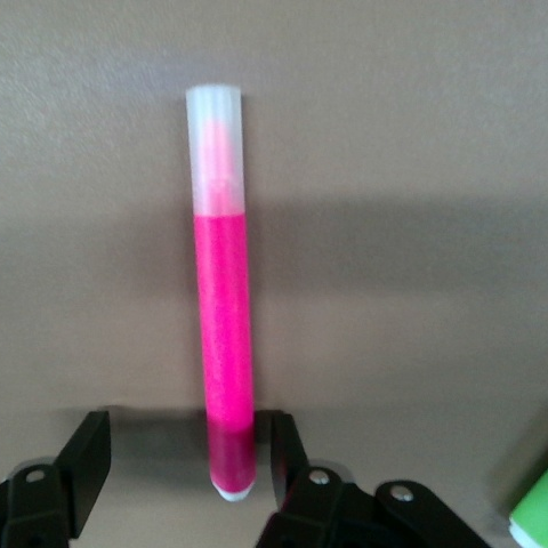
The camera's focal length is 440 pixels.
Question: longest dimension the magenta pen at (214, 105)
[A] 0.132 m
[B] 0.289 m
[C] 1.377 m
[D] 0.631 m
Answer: A

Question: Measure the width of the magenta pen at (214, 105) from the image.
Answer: 0.015 m

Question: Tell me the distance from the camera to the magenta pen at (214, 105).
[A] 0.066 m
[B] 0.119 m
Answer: B

